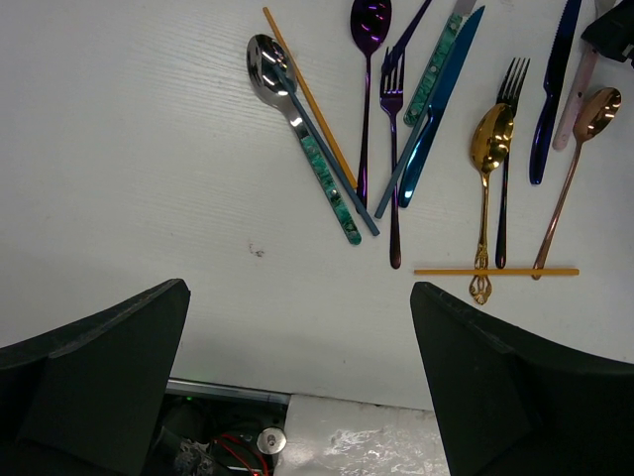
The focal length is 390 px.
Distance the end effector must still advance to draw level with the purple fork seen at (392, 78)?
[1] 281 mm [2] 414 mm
[1] 281 mm

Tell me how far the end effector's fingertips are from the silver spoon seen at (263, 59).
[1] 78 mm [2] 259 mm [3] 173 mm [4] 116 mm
[2] 259 mm

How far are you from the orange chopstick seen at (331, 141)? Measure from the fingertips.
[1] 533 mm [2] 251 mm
[2] 251 mm

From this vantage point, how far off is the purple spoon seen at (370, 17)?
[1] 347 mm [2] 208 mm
[1] 347 mm

